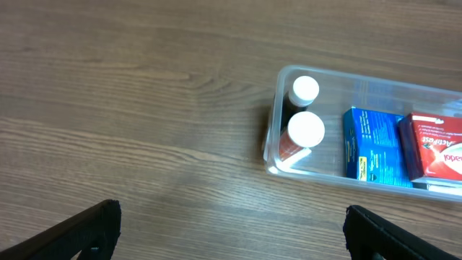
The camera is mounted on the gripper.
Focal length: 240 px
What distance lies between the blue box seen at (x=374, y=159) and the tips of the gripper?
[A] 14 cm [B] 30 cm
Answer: [B] 30 cm
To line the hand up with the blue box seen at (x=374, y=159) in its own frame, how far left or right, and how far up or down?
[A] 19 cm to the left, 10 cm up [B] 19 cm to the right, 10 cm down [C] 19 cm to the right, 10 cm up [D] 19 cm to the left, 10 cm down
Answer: [B] 19 cm to the right, 10 cm down
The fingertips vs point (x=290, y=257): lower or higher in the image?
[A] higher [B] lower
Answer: [A] higher
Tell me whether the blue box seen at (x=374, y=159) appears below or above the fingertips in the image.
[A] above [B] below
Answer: [A] above
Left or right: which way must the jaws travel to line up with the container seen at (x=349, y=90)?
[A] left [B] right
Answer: [B] right
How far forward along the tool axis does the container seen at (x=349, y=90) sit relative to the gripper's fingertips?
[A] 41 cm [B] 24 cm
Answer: [B] 24 cm
